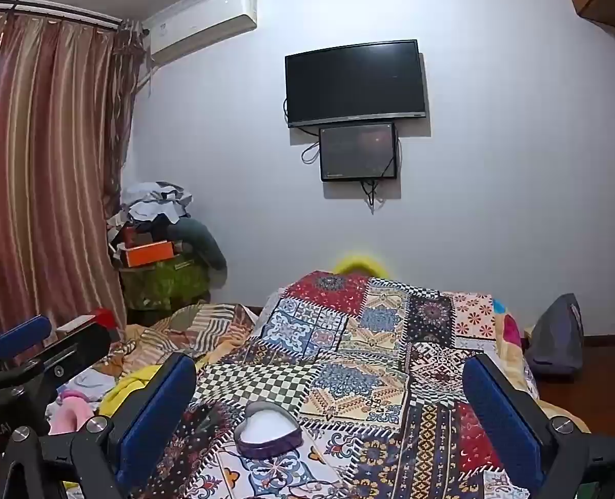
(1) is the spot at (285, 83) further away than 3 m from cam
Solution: No.
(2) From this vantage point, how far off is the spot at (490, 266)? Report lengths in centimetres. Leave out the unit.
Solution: 147.2
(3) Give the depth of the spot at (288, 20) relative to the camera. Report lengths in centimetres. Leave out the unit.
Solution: 155.8
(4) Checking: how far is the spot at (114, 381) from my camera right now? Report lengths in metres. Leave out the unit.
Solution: 0.778
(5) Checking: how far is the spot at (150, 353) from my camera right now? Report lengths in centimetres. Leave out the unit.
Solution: 96.7
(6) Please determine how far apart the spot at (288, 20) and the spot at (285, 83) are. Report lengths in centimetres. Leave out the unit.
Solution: 44.5
